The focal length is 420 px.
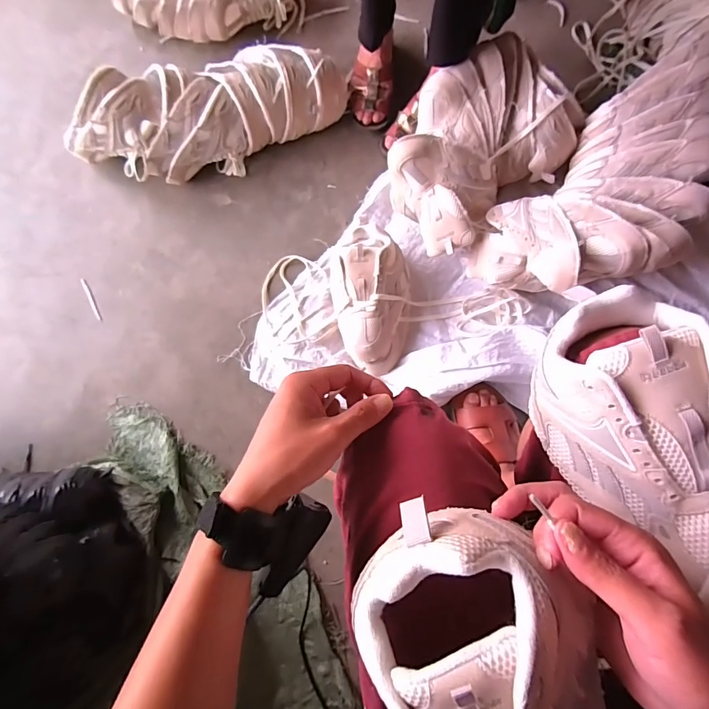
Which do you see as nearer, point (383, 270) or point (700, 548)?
point (700, 548)

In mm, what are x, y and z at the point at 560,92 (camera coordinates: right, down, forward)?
(340, -432, 693)

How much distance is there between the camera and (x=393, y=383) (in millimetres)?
787

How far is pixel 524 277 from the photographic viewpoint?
70.1 centimetres

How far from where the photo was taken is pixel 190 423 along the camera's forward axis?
84.3 centimetres

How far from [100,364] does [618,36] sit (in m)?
1.230

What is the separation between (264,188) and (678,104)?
0.740m

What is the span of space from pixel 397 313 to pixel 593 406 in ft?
1.630

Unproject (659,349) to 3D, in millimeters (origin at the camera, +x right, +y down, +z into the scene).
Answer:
(211, -3, 290)

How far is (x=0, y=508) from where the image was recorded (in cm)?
65.9

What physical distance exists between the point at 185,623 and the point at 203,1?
106.2cm

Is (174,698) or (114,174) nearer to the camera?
(174,698)

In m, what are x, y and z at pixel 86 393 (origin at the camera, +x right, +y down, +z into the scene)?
(-0.567, 0.082, 0.888)

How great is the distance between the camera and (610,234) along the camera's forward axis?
24.93 inches

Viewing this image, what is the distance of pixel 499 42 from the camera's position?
27.58 inches

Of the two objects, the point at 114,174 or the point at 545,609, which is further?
the point at 114,174

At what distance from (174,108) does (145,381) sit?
528 mm

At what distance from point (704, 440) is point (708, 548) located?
0.073 metres

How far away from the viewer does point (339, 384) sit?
339mm

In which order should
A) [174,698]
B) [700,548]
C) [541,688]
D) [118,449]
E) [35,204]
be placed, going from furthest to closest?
[35,204] → [118,449] → [700,548] → [174,698] → [541,688]

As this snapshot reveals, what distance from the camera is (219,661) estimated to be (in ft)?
0.859

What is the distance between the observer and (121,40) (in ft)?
3.224

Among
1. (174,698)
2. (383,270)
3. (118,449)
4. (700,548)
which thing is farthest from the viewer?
(118,449)
